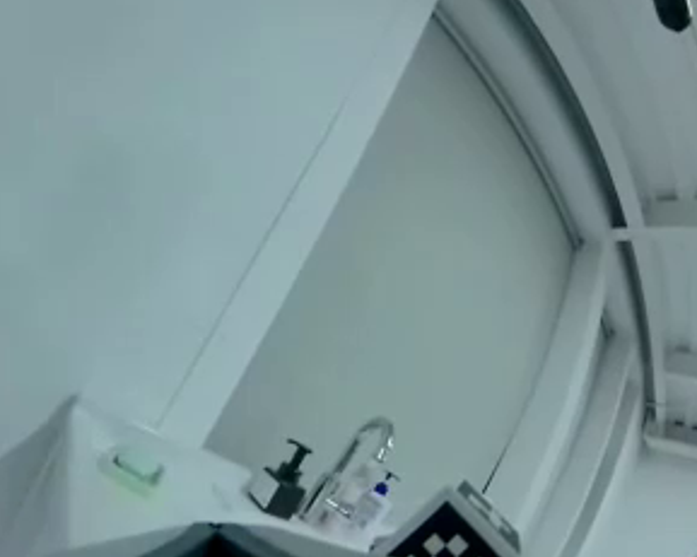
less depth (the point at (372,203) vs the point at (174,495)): The point at (174,495).
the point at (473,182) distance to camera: 143.8 centimeters.
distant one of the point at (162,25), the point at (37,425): The point at (162,25).
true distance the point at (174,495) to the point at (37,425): 24.9 centimeters.
